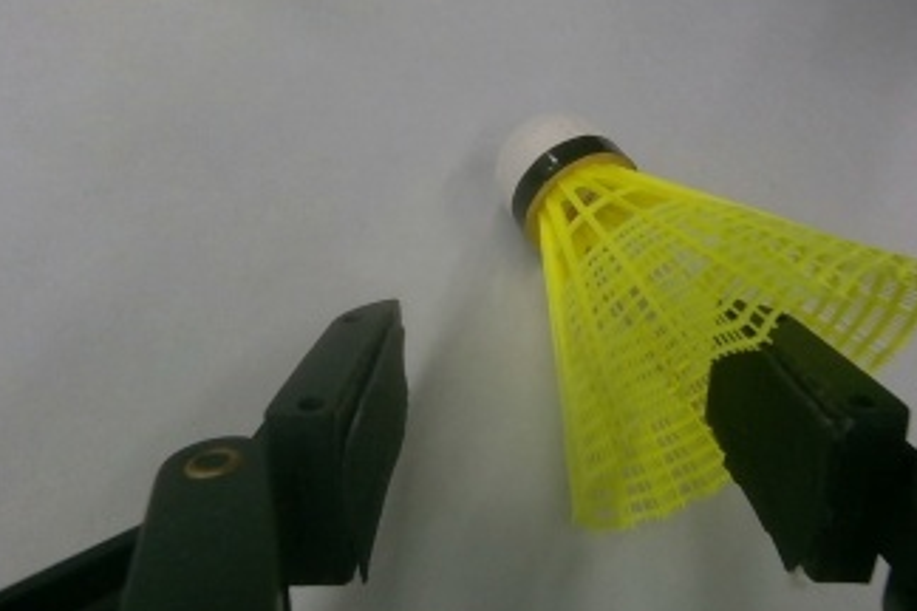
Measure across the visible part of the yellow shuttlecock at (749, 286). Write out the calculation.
Physical size ≈ 5.2 cm
Edges: (553, 330), (893, 254)
Size in pixels = √((893 − 553)² + (330 − 254)²) = 348 px
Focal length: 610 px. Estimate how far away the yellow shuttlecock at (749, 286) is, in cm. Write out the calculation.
Depth = focal length × physical size ÷ size in pixels = 610 × 5.2 ÷ 348 = 9.1 cm
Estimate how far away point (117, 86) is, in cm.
14.4
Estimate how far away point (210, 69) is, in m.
0.149
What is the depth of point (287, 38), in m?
0.157
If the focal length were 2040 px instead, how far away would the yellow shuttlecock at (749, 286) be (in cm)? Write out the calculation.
Depth = focal length × physical size ÷ size in pixels = 2040 × 5.2 ÷ 348 = 30.5 cm
